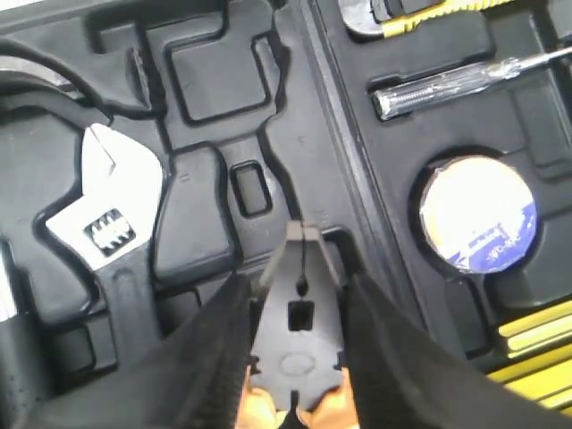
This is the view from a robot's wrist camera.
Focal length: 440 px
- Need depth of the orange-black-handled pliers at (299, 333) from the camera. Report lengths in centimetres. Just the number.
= 10.9
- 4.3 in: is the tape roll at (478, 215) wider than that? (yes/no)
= No.
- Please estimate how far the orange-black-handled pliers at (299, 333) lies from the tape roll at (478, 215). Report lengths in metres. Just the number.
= 0.120
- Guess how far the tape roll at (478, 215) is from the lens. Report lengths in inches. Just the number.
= 7.6
